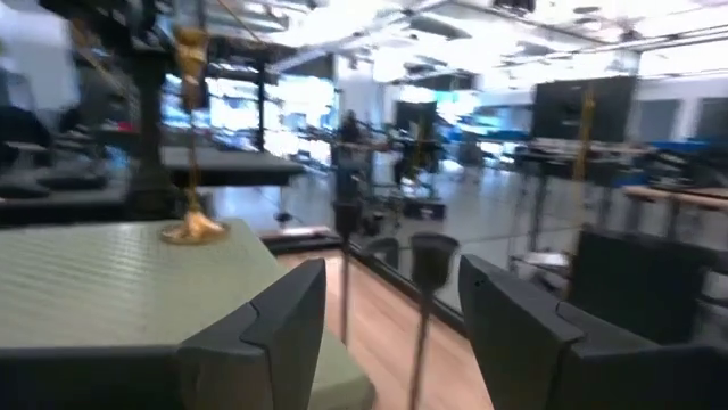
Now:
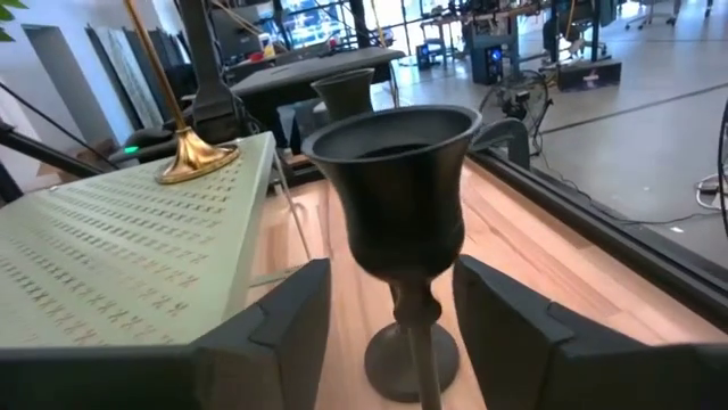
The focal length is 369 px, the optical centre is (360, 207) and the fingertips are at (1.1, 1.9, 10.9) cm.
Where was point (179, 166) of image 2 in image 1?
[188, 233]
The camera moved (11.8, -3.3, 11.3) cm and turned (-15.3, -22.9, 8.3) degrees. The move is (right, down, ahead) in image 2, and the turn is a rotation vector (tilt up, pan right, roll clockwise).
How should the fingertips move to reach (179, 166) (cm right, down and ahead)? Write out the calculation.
Match in image 1: (188, 233)
Lens distortion: small
Corrected for the turn = (188, 233) rotated by (15.3, 22.9, -8.3) degrees = (344, 147)
Shift in x = 344 - 179 = 165 px
Pixels from centre = 344 - 360 = -16 px
Depth = (focal length · move right - pixels from centre · move ahead) / shift = (369 · 11.8 - (-16) · 11.3) / 165 = (4354.2 - (-180.8)) / 165 = 4535 / 165 = 27.5 cm
Right of the camera = (x - centre x) · depth / focal length = (179 - 360) · 27.5 / 369 = -13.5 cm
Down from the camera = (y - centre y) · depth / focal length = (166 - 207) · 27.5 / 369 = -3.1 cm
Offset = (right, down, depth) - fingertips = (-13.5, -3.1, 27.5) - (1.1, 1.9, 10.9) = (-14.6, -5.0, 16.6) cm
If I closed now, would that point be between the fingertips? no
